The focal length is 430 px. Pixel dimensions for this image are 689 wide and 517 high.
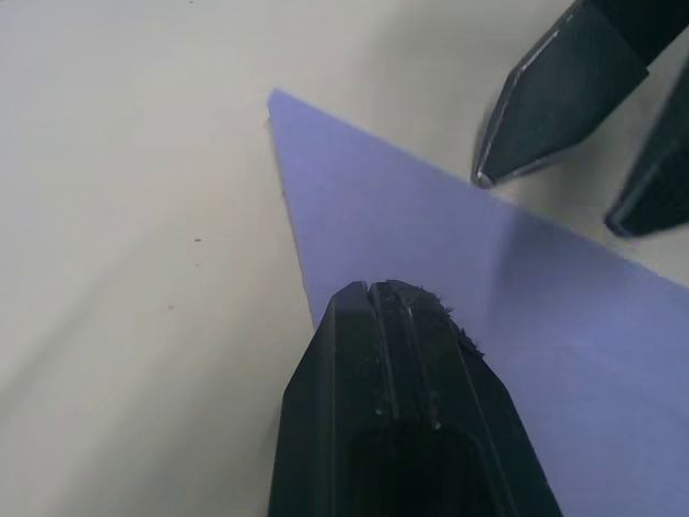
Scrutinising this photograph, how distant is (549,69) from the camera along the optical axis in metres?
0.102

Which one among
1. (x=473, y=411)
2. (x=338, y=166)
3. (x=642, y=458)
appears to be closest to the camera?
(x=473, y=411)

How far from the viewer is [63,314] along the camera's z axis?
99 millimetres

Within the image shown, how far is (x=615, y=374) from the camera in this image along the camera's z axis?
0.087m

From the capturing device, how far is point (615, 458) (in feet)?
0.263

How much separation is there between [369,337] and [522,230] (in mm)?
56

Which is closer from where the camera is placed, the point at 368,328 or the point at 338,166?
the point at 368,328

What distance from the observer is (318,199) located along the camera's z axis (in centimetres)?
10.8

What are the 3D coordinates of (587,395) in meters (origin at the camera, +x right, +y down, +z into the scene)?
(0.049, 0.027, 0.085)

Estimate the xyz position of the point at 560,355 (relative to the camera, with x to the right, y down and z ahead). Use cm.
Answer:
(4.5, 2.0, 8.9)

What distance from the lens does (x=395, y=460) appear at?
0.054 meters

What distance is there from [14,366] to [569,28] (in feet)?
0.489

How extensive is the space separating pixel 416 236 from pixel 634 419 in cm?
5.8

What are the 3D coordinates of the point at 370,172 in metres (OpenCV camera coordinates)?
(0.007, -0.022, 0.110)

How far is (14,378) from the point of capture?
9.3 centimetres

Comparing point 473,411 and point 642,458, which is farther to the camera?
point 642,458

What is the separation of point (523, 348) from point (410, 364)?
40 mm

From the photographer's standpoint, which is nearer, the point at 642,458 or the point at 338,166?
the point at 642,458

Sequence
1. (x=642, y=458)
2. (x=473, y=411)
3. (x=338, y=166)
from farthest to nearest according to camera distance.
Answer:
(x=338, y=166) → (x=642, y=458) → (x=473, y=411)

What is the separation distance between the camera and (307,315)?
0.098 metres

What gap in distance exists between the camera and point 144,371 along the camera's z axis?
9.2 cm

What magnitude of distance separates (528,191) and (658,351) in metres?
0.047

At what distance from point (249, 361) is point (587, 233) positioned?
0.086m
